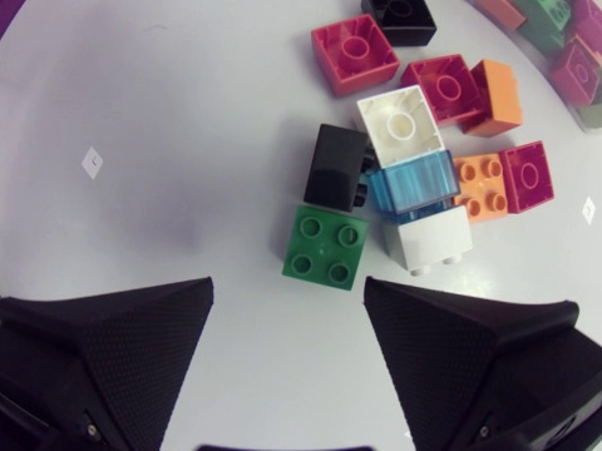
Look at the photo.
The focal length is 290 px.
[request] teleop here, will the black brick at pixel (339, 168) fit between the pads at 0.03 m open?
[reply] Yes.
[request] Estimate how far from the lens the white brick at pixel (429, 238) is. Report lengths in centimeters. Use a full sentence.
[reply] Along the camera's viewing axis, the white brick at pixel (429, 238) is 10.4 cm out.
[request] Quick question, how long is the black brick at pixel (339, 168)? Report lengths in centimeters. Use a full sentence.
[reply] The object referred to as the black brick at pixel (339, 168) is roughly 3.1 cm long.
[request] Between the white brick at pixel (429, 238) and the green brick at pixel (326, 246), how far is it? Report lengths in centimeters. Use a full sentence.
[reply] The straight-line distance between the green brick at pixel (326, 246) and the white brick at pixel (429, 238) is 4.3 cm.
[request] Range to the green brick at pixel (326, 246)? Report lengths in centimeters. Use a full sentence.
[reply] Seen from the camera, the green brick at pixel (326, 246) lies at a depth of 12.0 cm.
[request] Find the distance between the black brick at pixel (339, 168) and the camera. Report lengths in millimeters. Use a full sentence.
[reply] In camera coordinates, the black brick at pixel (339, 168) has a depth of 107 mm.
